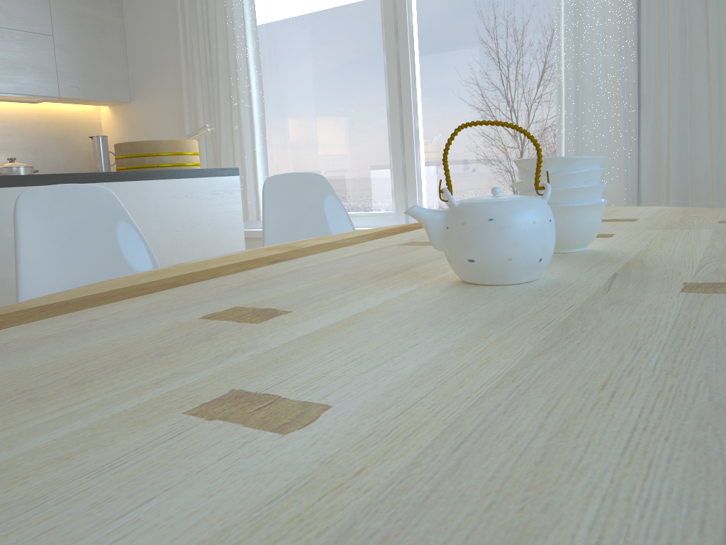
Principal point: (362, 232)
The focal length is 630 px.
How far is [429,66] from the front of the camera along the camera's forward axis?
3649 millimetres

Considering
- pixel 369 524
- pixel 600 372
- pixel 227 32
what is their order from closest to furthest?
pixel 369 524 < pixel 600 372 < pixel 227 32

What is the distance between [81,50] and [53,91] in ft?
1.32

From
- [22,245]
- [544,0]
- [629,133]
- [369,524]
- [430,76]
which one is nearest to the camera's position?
[369,524]

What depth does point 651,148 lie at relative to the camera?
9.62ft

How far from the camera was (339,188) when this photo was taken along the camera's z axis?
4069 mm

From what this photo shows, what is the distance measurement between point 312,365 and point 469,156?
319 centimetres

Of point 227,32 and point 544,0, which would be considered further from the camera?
point 227,32

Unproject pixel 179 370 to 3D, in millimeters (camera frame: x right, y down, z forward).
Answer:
(-151, 113, 518)

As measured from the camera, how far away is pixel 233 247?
298cm

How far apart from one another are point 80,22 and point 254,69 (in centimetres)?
143

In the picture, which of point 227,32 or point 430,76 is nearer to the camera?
point 430,76

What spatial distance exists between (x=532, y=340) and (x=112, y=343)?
0.40m

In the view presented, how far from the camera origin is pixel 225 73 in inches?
167

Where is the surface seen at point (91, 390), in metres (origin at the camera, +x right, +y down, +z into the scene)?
(-0.21, 0.12, 0.48)

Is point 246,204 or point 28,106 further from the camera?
point 28,106

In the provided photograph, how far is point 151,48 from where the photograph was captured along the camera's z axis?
4.70 metres

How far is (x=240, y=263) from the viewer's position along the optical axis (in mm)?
1174

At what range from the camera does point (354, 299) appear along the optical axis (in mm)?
764

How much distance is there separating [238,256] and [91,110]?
4.32m

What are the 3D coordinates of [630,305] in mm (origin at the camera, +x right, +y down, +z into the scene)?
(274, 74, 643)

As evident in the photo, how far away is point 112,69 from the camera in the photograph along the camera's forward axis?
4.74 meters

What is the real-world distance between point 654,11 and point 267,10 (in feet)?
7.98
